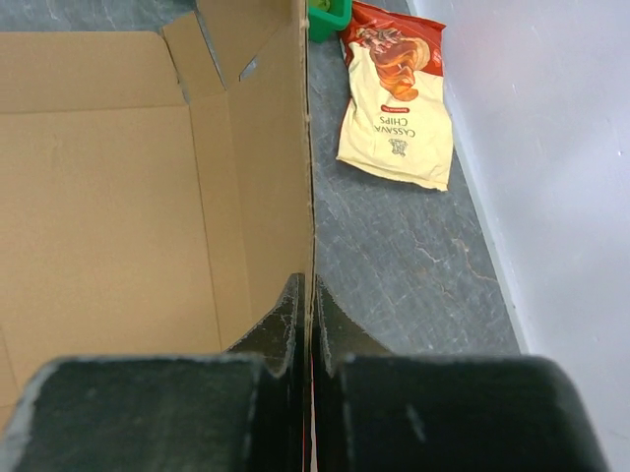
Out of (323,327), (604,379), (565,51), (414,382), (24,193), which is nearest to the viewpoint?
(414,382)

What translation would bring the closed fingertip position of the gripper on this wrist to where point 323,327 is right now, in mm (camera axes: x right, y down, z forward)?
(5, 4, -56)

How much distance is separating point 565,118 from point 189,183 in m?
0.48

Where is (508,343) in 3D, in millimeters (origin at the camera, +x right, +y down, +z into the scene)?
(302, 166, 591)

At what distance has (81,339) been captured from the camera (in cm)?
36.3

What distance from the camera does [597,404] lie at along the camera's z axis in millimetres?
549

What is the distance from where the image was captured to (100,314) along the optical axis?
1.200 feet

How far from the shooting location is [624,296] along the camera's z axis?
0.49 m

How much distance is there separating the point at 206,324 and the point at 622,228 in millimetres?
507

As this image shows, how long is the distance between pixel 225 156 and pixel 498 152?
435mm

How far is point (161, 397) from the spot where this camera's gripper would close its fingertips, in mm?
118

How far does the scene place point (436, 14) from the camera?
62.9 cm

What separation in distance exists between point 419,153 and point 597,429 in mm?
478

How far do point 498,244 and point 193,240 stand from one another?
0.48 metres

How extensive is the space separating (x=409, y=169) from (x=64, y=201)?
410mm

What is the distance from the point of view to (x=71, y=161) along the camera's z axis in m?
0.35

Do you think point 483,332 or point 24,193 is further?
point 483,332

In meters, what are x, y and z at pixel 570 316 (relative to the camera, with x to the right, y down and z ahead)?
(0.373, 0.115, 0.552)

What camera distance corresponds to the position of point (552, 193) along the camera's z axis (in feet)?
1.75

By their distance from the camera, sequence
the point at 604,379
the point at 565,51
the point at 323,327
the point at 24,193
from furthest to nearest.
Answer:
the point at 604,379 > the point at 565,51 > the point at 24,193 > the point at 323,327

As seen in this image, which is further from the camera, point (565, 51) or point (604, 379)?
point (604, 379)

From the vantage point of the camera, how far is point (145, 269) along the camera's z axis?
0.37m

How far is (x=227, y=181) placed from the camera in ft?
1.22

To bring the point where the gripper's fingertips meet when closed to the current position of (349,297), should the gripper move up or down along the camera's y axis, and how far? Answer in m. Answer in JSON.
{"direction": "down", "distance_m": 0.061}

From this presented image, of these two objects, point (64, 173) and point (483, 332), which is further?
point (483, 332)

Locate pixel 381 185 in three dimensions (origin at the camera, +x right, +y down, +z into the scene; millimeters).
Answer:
(97, -73, 551)

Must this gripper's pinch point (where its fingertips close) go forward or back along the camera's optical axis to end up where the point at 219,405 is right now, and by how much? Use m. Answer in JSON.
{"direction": "back", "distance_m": 0.118}
